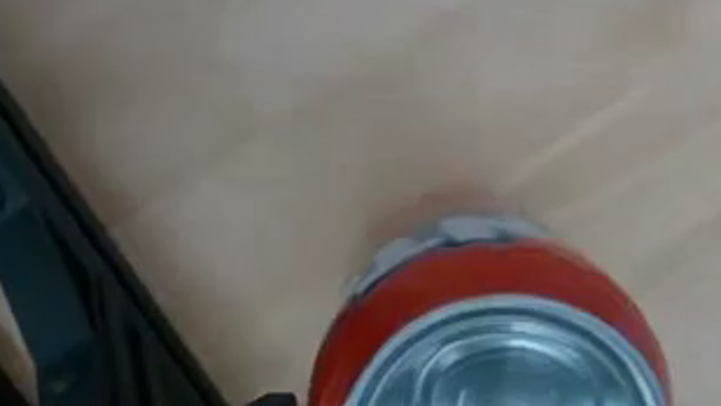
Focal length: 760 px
distance from camera to the point at (246, 120): 231mm
the point at (269, 402) vs the point at (292, 136) nearer: the point at (269, 402)
measured depth of the point at (143, 26): 229mm
the point at (712, 85) camera range: 223mm
the point at (117, 351) camera distance: 205mm
sensor-to-point at (684, 127) distance: 225mm
